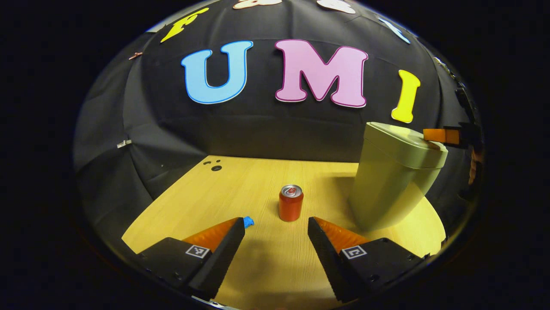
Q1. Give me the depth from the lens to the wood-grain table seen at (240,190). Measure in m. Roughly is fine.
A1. 0.49 m

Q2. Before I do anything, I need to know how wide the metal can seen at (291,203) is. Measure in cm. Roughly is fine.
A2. 6 cm

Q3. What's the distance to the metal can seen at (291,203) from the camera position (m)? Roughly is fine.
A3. 0.32 m

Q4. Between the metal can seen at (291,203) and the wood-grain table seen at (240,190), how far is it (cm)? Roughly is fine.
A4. 24 cm

